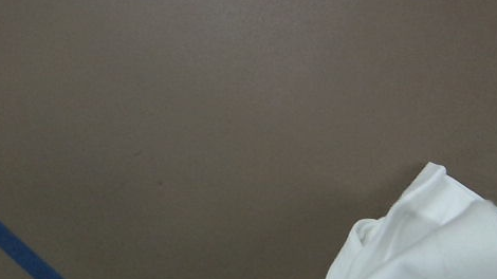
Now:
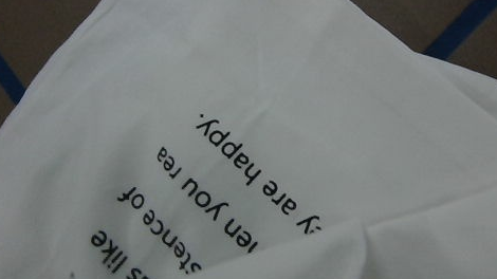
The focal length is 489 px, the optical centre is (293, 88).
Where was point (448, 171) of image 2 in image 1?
out of view
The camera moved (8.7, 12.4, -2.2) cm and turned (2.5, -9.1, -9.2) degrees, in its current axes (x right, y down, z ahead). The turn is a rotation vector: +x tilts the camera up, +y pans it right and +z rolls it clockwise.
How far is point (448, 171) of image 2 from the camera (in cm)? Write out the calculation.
In image 1: out of view, so can't triangulate
Depth by eye ≈ 20.3 cm
